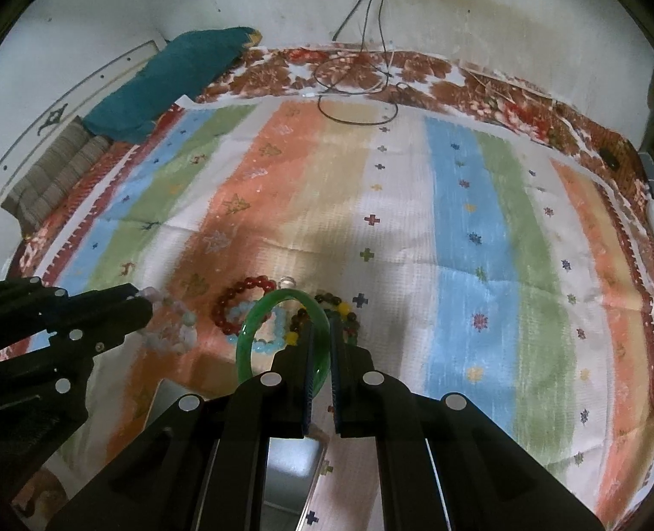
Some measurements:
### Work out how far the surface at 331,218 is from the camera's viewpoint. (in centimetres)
Measured from the camera, the surface at 331,218 is 33.7 centimetres away.

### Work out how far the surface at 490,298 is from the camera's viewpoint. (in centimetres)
Measured from the camera, the surface at 490,298 is 26.5 centimetres away.

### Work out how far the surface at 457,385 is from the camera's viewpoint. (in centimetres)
Measured from the camera, the surface at 457,385 is 22.1 centimetres away.

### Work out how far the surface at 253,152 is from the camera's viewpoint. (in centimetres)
Measured from the camera, the surface at 253,152 is 42.0 centimetres away.

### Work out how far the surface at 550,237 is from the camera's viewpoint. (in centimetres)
Measured from the camera, the surface at 550,237 is 31.4 centimetres away.

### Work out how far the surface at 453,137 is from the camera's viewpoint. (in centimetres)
Measured from the camera, the surface at 453,137 is 44.6 centimetres away.

